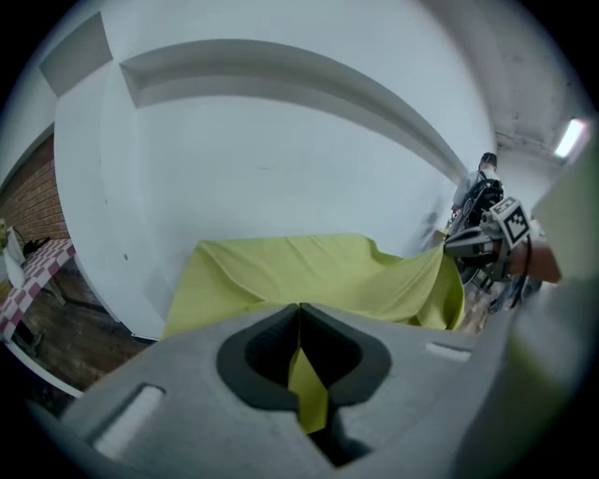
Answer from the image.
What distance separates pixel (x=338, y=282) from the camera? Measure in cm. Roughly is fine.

41 cm

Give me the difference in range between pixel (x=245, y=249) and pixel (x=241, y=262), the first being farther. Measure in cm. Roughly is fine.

7 cm

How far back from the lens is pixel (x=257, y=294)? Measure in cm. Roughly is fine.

34 cm

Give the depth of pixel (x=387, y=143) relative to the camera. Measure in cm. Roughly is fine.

65 cm

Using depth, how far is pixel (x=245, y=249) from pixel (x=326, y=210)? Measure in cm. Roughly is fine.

45 cm

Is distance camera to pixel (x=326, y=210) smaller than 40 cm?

no

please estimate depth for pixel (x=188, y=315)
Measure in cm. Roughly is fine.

25 cm

